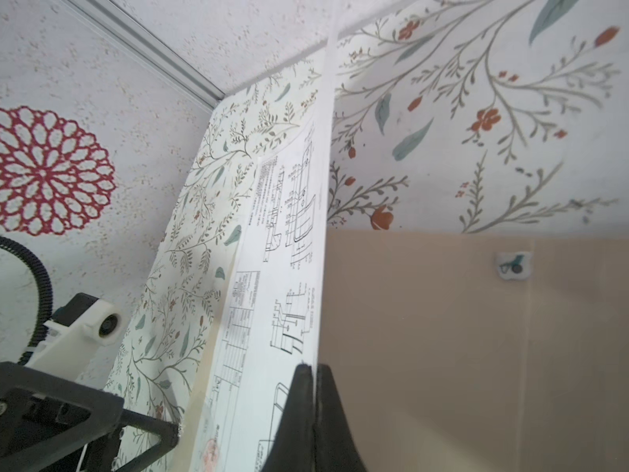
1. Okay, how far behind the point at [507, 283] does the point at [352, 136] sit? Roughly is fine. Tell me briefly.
The point at [352, 136] is farther by 9 cm.
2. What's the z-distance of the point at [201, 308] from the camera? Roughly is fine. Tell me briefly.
28 cm.
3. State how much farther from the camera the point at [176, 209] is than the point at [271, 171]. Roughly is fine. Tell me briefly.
16 cm more distance.
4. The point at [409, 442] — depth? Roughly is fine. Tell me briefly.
That's 12 cm.
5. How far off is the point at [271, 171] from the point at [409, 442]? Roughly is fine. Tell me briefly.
Close to 23 cm.
